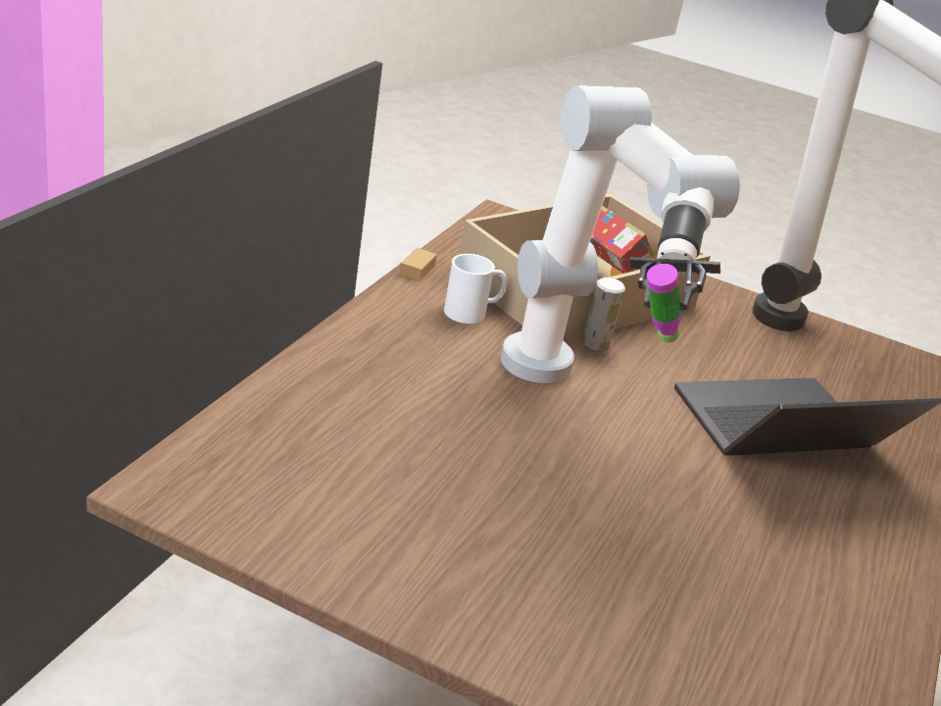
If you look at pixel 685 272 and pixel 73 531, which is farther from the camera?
pixel 73 531

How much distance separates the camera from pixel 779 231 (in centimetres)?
464.8

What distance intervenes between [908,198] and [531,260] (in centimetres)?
386.9

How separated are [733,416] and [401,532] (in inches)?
27.12

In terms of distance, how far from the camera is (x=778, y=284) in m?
2.275

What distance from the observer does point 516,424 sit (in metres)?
1.875

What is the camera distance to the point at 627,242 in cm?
223.7

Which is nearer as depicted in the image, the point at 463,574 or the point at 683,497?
the point at 463,574

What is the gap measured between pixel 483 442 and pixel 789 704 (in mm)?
617

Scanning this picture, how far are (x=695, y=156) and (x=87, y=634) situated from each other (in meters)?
1.535

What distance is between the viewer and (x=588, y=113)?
1692 millimetres

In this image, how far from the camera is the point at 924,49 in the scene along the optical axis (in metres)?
1.975

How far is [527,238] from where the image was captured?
2356mm

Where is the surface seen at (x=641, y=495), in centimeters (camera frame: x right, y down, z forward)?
(26.7, 22.3, 176.5)

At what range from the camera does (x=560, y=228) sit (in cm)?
185.1

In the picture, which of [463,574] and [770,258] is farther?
[770,258]

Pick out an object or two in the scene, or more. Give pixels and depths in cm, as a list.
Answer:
- can [603, 315]: 207.1 cm
- bottle [665, 301]: 158.1 cm

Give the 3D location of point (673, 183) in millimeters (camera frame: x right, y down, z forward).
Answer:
(309, -257, 1716)
